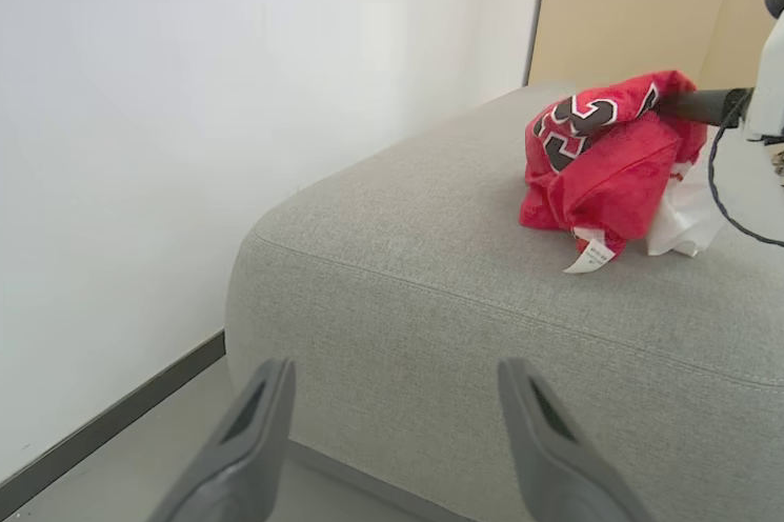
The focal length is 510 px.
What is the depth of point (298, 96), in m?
0.865
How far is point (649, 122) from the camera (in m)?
0.374
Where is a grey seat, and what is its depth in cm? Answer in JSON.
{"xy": [395, 284], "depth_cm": 45.5}
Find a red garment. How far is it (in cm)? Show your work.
Pixel: (605, 149)
Edges: (529, 126), (680, 172)
Size in the image = sqrt((680 - 529)^2 + (172 - 126)^2) = 158 px
True size ≈ 12.2 cm
Distance from the camera = focal length * true size / size in the image = 510 * 12.2 / 158 = 39.4 cm
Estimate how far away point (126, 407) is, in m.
0.753
